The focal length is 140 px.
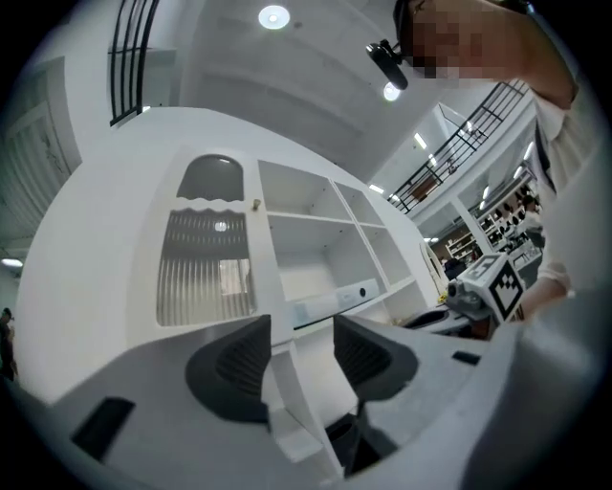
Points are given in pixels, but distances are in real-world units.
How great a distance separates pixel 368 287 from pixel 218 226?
1.493ft

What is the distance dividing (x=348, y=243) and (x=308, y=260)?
0.677 feet

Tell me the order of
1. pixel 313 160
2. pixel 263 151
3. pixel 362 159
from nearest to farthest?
pixel 263 151 → pixel 313 160 → pixel 362 159

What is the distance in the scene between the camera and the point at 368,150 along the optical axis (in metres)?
4.445

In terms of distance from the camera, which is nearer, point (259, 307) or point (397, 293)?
point (259, 307)

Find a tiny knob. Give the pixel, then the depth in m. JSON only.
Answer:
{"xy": [255, 203], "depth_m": 0.364}

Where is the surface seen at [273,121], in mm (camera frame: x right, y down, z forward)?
(-945, -3571, 3333)

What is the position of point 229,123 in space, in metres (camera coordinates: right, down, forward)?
(-0.848, -1.358, 1.217)

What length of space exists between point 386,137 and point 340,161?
1.877 meters

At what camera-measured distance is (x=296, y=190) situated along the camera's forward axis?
760 millimetres

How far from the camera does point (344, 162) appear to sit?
16.866 feet

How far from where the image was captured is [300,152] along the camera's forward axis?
1502 mm

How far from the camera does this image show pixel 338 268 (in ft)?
2.264

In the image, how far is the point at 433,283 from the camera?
1.358m

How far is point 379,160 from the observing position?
4.336m

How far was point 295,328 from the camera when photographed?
0.911 ft

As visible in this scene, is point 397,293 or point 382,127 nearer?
point 397,293

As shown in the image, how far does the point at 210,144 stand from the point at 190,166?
79.1cm
